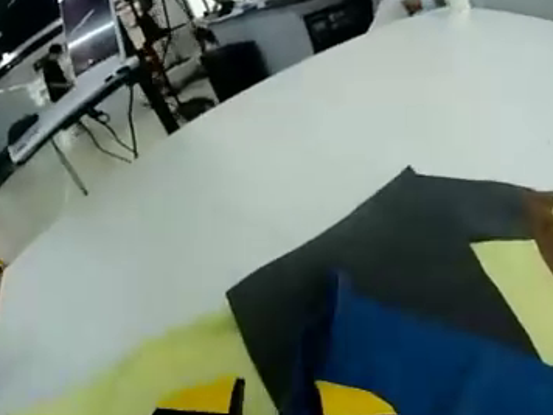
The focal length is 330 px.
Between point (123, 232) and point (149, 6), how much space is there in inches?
111.76

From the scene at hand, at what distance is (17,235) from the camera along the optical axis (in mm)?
2681

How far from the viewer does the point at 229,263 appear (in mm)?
228

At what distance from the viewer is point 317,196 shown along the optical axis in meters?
0.25

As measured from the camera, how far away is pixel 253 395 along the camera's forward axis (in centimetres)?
14.4

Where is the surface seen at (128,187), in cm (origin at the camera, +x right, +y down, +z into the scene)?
(-19.0, -2.8, 39.3)

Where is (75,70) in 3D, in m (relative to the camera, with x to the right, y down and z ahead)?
(-0.488, -0.346, 0.646)

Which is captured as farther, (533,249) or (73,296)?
(73,296)

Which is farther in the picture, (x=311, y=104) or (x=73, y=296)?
(x=311, y=104)

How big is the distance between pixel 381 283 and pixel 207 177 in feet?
0.73

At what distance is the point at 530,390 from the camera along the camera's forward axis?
0.10 meters

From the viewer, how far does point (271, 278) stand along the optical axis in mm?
181

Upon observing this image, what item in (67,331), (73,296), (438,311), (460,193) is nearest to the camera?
(438,311)

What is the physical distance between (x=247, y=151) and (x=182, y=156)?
104 mm

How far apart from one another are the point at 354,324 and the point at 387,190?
10.2 centimetres

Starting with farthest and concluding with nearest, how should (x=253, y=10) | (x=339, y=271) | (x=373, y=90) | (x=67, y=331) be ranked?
(x=253, y=10), (x=373, y=90), (x=67, y=331), (x=339, y=271)

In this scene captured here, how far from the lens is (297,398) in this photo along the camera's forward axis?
0.13 metres

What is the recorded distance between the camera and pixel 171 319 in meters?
0.20

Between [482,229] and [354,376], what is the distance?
0.382ft

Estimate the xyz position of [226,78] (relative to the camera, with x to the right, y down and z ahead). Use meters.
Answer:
(-0.384, -1.003, 2.387)

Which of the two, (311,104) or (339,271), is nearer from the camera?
(339,271)

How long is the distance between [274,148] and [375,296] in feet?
0.69

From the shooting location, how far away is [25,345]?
230 mm
